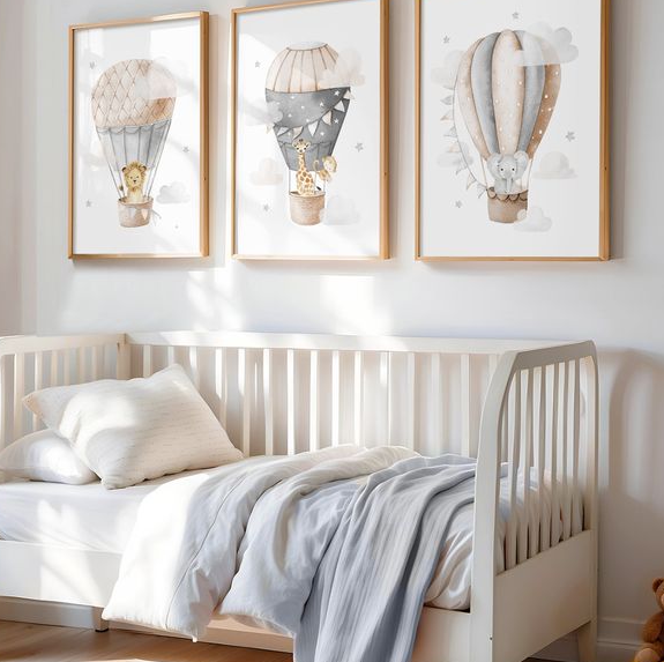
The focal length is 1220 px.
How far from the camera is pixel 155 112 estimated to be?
11.1 ft

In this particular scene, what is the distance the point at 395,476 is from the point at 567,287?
0.68 m

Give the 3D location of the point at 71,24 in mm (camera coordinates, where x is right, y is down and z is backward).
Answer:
(-759, -891, -3513)

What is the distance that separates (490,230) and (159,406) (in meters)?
0.93

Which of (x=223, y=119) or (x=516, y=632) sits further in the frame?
(x=223, y=119)

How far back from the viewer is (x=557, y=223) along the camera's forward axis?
2.95m

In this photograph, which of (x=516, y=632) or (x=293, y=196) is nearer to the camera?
(x=516, y=632)

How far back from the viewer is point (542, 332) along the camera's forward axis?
118 inches

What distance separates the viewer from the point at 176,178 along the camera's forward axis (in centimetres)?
338

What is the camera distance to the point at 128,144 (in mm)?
3422

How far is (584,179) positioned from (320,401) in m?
0.90

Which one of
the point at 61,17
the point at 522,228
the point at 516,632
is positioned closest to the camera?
the point at 516,632

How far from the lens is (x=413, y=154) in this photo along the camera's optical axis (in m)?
3.11

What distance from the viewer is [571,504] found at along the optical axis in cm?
283

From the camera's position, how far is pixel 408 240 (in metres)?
3.14

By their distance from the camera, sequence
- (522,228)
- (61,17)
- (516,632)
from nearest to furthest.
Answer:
(516,632) < (522,228) < (61,17)

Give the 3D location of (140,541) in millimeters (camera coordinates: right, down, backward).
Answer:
(-423, 464, -2681)

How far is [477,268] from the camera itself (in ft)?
10.1

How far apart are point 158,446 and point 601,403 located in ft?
3.53

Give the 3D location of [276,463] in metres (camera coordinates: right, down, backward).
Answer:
(-0.13, 0.30, -2.78)

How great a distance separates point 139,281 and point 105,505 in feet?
2.78

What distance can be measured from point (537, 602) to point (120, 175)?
168 cm
